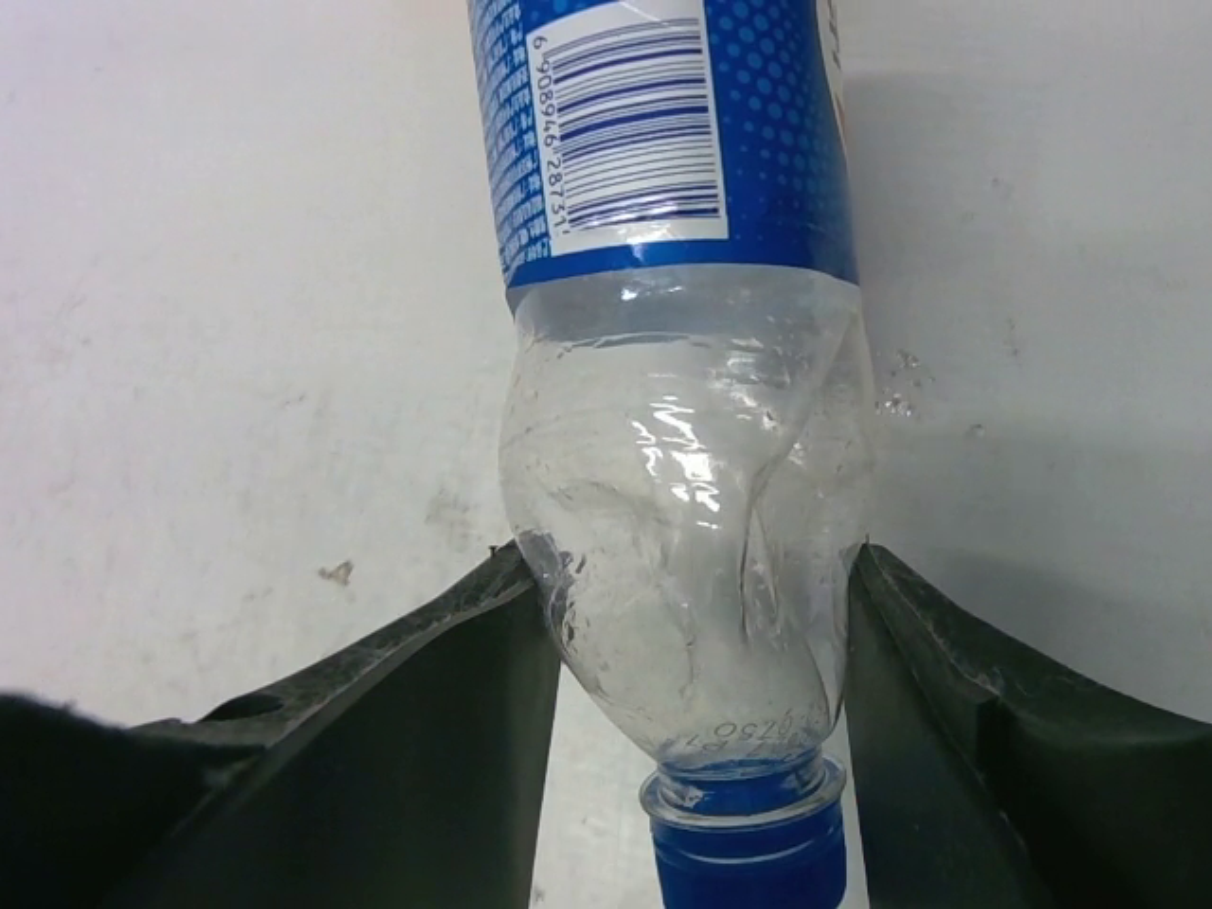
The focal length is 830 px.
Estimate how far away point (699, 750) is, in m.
0.115
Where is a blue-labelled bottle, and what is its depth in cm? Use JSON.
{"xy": [686, 455], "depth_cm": 10.8}
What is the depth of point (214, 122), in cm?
25.2
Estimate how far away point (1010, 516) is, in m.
0.197
